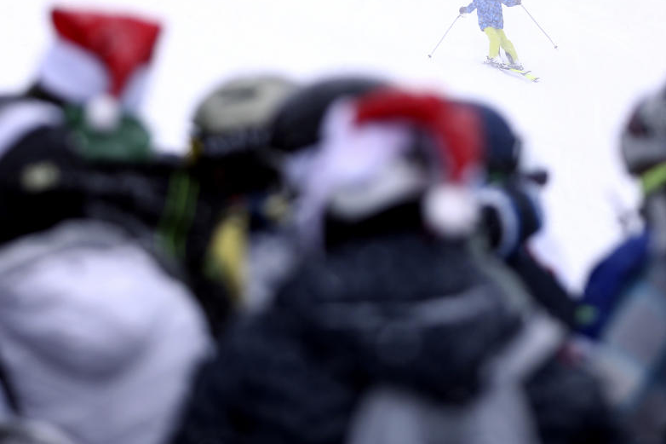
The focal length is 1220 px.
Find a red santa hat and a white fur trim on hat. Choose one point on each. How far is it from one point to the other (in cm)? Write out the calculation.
Red santa hat: pixel (387, 164), depth ≈ 228.2 cm
White fur trim on hat: pixel (86, 77), depth ≈ 283.9 cm
Difference across the image ≈ 74.2 cm
Depth difference = 283.9 - 228.2 = 55.7 cm
Total distance = sqrt(difference across the image^2 + depth difference^2) = sqrt(74.2^2 + 55.7^2) = 92.8 cm
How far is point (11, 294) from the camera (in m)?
2.600
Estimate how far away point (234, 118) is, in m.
2.990
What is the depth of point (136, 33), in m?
2.873
